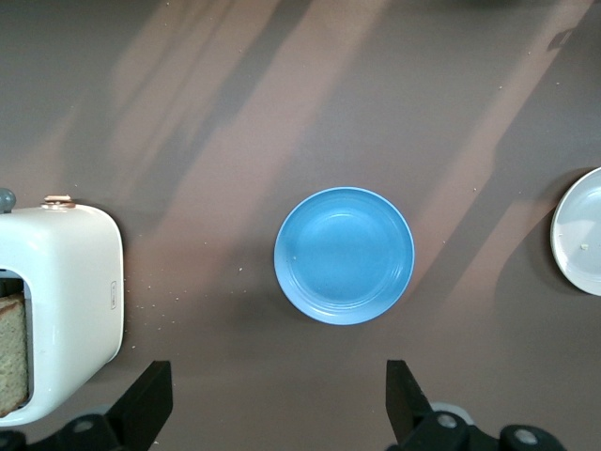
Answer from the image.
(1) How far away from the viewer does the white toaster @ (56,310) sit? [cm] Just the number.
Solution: 37.1
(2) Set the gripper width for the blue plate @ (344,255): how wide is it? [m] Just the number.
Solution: 0.200
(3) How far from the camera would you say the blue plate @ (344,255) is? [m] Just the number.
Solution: 0.535
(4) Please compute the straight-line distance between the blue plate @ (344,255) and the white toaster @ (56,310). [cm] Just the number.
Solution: 35.7
